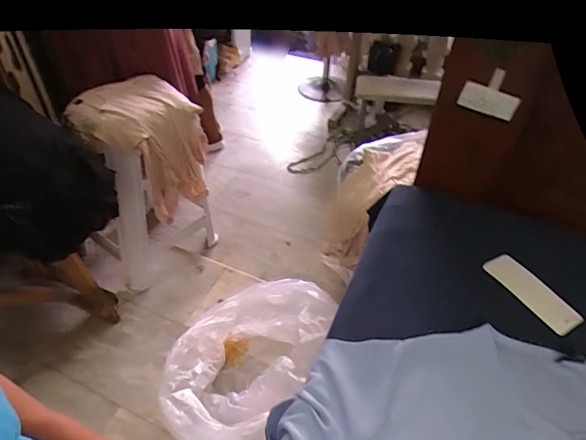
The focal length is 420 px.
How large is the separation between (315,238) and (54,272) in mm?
992

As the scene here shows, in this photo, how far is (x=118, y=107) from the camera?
53.43 inches

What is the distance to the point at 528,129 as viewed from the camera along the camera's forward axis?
59.9 cm

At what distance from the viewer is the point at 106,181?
1.151 meters

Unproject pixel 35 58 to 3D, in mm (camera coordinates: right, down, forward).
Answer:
(-996, -625, 1613)

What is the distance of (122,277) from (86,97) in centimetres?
68.0

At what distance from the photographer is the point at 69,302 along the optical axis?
146.2 centimetres

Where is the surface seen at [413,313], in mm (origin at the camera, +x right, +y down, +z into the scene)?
(154, 119, 533)

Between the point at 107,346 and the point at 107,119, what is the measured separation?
2.514 ft

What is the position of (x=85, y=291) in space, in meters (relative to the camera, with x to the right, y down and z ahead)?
(-0.738, 0.253, 1.484)

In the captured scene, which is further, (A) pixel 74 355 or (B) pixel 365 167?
(A) pixel 74 355

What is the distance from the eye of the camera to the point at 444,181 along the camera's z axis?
2.143 ft

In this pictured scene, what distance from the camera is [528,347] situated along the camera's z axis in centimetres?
48.0

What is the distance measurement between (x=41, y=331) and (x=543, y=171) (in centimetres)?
153.6

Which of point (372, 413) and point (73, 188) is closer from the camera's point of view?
point (372, 413)

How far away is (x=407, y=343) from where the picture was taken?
47.5cm

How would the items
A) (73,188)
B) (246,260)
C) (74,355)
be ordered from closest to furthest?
(73,188) < (74,355) < (246,260)

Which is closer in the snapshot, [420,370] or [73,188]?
[420,370]

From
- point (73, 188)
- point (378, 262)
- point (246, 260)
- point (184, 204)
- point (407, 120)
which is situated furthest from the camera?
point (407, 120)

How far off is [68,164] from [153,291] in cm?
67.7

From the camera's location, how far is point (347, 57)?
247.4 centimetres

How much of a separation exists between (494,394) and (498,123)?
0.371m

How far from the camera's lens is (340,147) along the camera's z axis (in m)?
2.309
